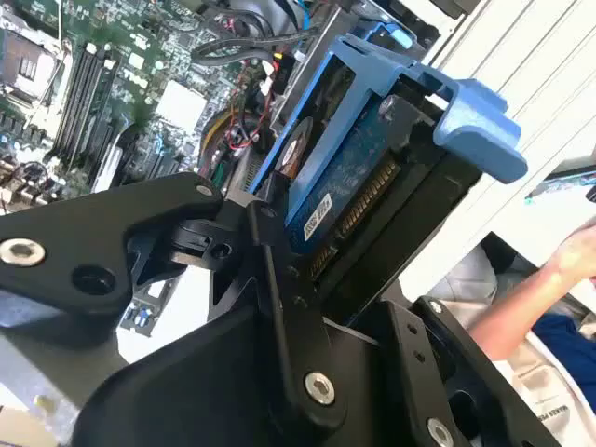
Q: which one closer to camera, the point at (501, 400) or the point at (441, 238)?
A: The point at (501, 400).
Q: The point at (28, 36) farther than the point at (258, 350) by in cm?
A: 30.3 centimeters.
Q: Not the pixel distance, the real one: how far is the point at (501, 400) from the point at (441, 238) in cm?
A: 47.7 centimeters.
